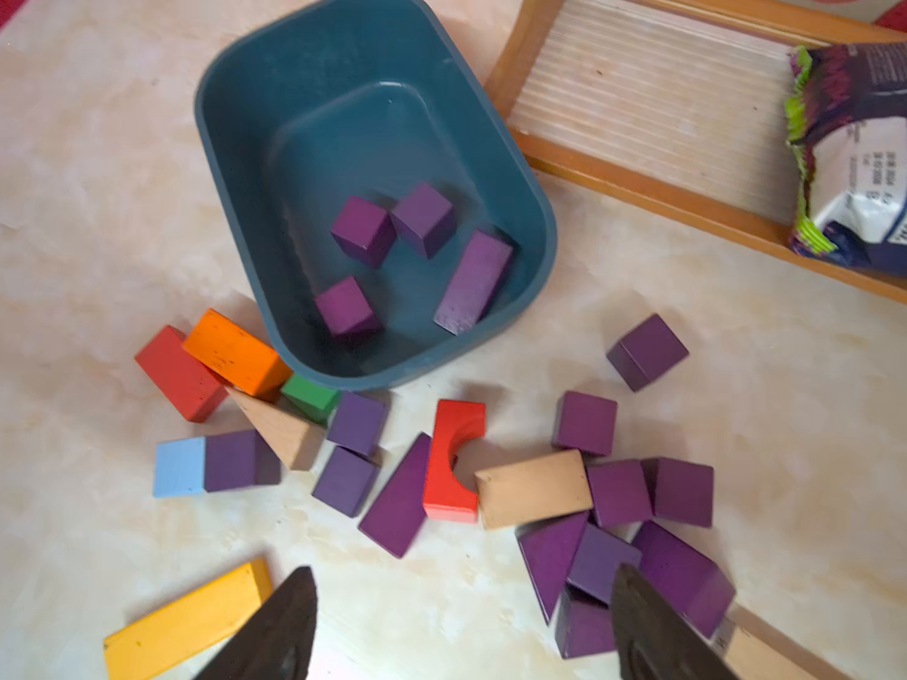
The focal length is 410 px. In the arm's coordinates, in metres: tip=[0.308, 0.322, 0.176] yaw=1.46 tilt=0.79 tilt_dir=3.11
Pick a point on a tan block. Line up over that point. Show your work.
Tan block: at (535, 488)
Where the gripper would land: (480, 539)
Offset right in the image ≈ 0.030 m
Offset up in the image ≈ 0.027 m
Image right, in the arm's axes = (cos(yaw), sin(yaw)) = (cos(1.46), sin(1.46)) = (0.111, 0.994)
Image up, in the arm's axes = (-sin(yaw), cos(yaw)) = (-0.994, 0.111)
Move = offset right × image right + offset up × image up = 0.030 × (0.111, 0.994) + 0.027 × (-0.994, 0.111) = (-0.024, 0.033) m
New position = tip + move = (0.308, 0.322) + (-0.024, 0.033) = (0.284, 0.355) m
Distance to move = √((-0.024)² + 0.033²) = 0.041 m
Lined up to begin with (within 0.02 m)? 0.041 ≥ 0.02, so no
